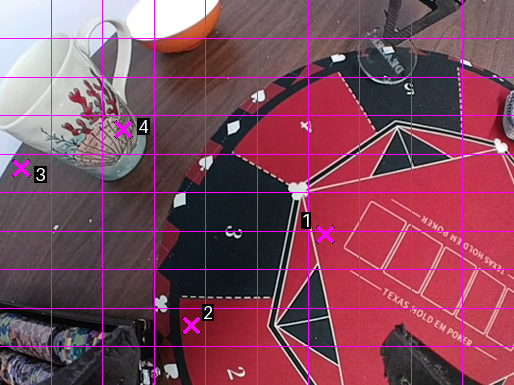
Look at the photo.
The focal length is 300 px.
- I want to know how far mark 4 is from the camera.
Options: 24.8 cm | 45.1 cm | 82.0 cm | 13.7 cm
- 24.8 cm
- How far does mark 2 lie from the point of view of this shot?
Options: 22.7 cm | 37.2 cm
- 22.7 cm
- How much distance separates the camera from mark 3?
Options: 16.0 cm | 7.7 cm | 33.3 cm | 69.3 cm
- 33.3 cm
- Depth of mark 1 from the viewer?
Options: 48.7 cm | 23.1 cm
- 23.1 cm
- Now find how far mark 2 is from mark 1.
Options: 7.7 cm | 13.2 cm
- 13.2 cm
